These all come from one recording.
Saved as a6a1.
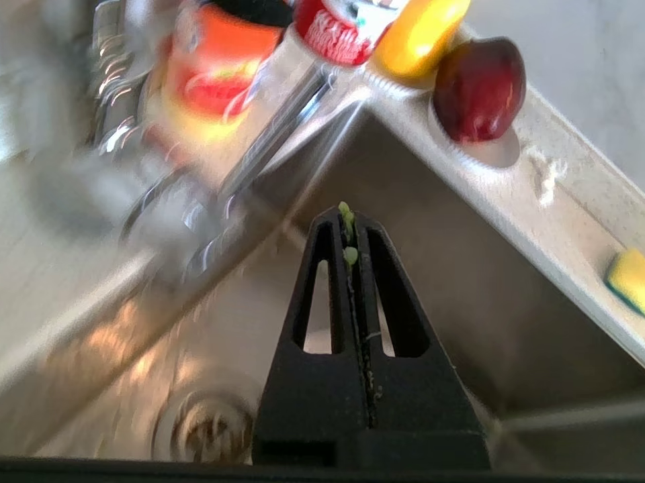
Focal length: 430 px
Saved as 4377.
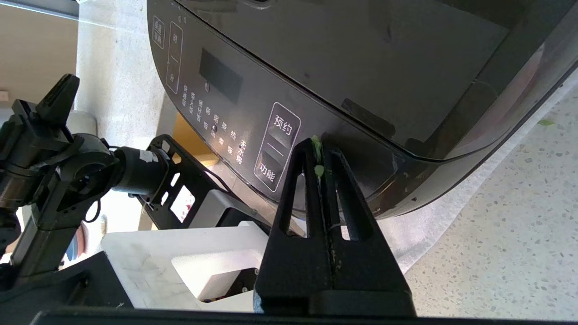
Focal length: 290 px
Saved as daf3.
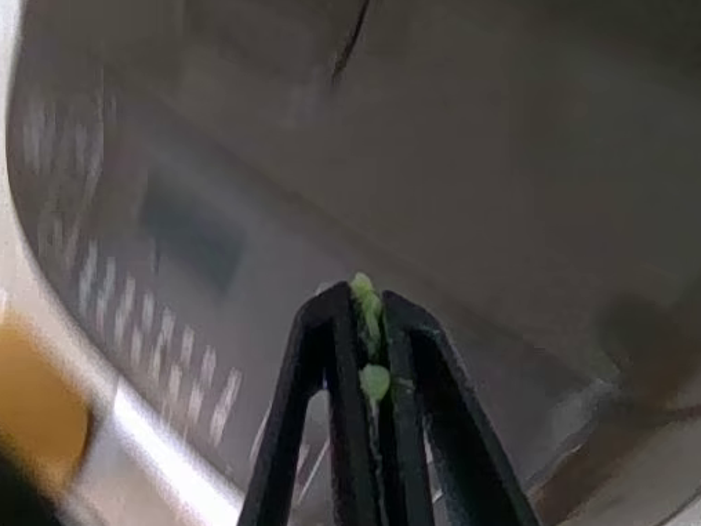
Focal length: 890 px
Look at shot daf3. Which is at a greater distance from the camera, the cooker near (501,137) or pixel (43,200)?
Pixel (43,200) is the more distant one.

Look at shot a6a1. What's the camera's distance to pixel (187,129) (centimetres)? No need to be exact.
Estimated at 30 cm.

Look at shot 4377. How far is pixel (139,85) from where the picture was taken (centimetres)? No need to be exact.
That's 67 cm.

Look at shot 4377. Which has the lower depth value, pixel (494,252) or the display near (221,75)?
The nearer one is the display near (221,75).

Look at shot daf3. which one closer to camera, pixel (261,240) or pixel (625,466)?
Pixel (625,466) is closest.

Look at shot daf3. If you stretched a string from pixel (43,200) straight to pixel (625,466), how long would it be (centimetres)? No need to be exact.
19 cm or so.

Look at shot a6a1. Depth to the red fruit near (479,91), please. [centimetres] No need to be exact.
That's 39 cm.

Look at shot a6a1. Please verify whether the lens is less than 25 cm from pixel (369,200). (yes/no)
No

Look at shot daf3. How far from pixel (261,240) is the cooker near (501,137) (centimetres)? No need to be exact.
Somewhere around 6 cm.

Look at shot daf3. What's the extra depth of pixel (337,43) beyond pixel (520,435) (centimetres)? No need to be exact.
by 3 cm

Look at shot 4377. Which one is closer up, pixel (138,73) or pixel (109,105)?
That's pixel (138,73).

